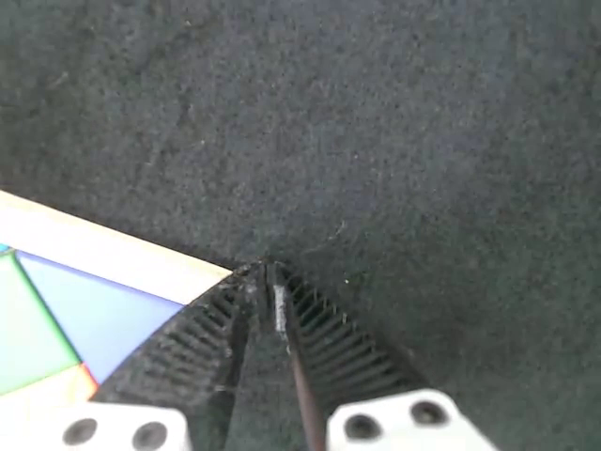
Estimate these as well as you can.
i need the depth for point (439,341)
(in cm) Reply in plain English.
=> From the viewpoint of this photo, point (439,341) is 12.6 centimeters away.
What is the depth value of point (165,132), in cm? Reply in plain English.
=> Relative to the camera, point (165,132) sits at a depth of 11.0 centimeters.
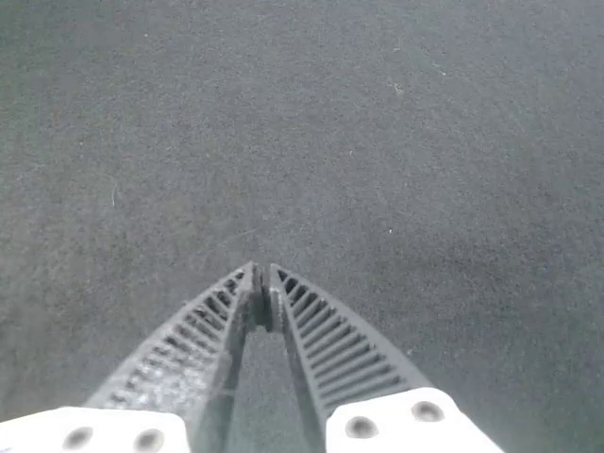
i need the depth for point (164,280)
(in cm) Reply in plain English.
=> From the viewpoint of this photo, point (164,280) is 20.2 centimeters away.
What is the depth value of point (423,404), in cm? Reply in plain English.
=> Relative to the camera, point (423,404) sits at a depth of 8.1 centimeters.
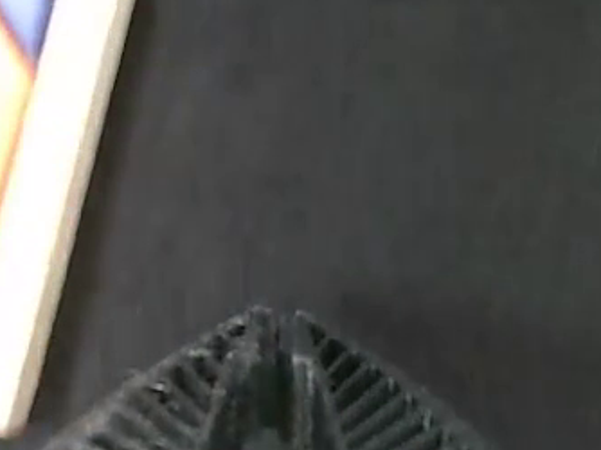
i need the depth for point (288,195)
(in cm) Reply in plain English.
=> From the viewpoint of this photo, point (288,195) is 14.2 centimeters away.
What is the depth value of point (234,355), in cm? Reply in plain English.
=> Relative to the camera, point (234,355) sits at a depth of 11.6 centimeters.
